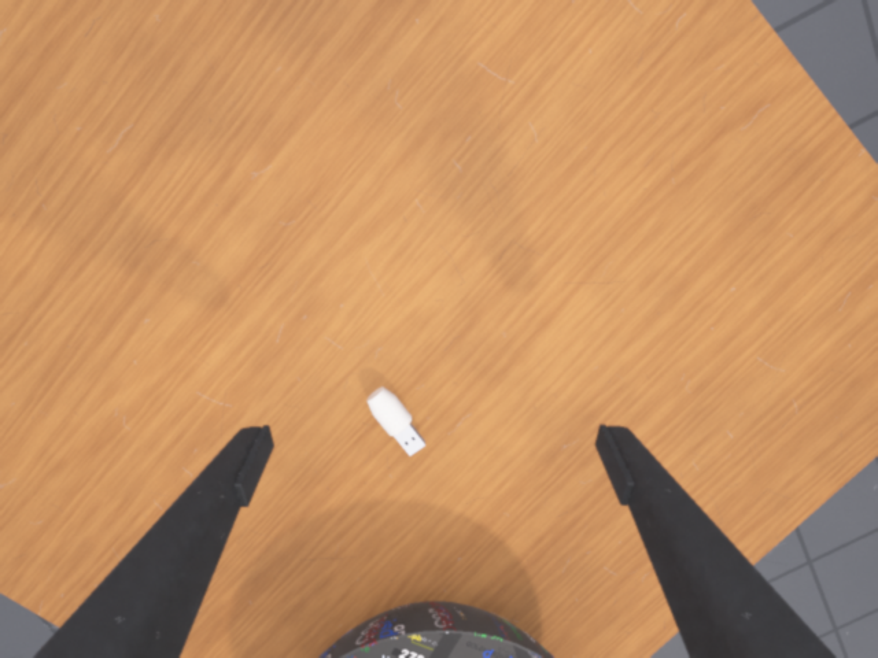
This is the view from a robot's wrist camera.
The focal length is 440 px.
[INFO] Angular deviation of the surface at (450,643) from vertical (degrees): 90
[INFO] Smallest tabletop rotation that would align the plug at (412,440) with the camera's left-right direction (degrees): 54
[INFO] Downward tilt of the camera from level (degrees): 78
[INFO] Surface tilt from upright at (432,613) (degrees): 26
